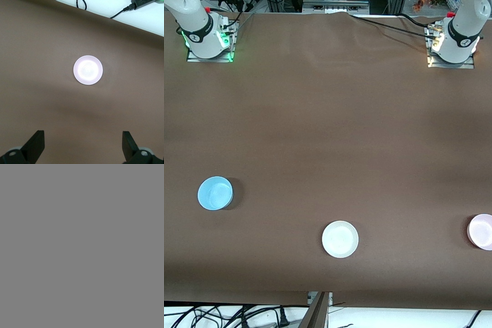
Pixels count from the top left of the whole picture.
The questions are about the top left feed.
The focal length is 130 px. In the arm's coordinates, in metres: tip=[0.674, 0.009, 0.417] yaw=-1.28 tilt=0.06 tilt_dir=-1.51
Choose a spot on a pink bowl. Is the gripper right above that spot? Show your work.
Pink bowl: at (87, 69)
Going straight down, the gripper lands at: (84, 88)
Error right in the image ≈ 0.018 m
Error up in the image ≈ 0.079 m
Image right, in the arm's axes = (cos(yaw), sin(yaw)) = (cos(-1.28), sin(-1.28)) = (0.287, -0.958)
Image up, in the arm's axes = (-sin(yaw), cos(yaw)) = (0.958, 0.287)
Move = error right × image right + error up × image up = 0.018 × (0.287, -0.958) + 0.079 × (0.958, 0.287) = (0.081, 0.005) m
New position = tip + move = (0.674, 0.009) + (0.081, 0.005) = (0.755, 0.014) m
Length of the move = √(0.081² + 0.005²) = 0.081 m
Lined up (within 0.02 m)? 0.081 ≥ 0.02, so no
